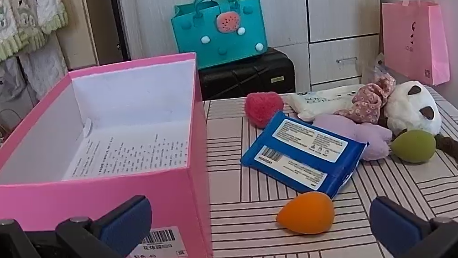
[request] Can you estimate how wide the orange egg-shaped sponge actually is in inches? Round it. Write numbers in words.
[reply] two inches
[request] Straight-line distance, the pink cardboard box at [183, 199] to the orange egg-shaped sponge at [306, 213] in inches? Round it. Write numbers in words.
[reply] five inches
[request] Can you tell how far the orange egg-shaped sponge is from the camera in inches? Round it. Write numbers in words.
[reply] twelve inches
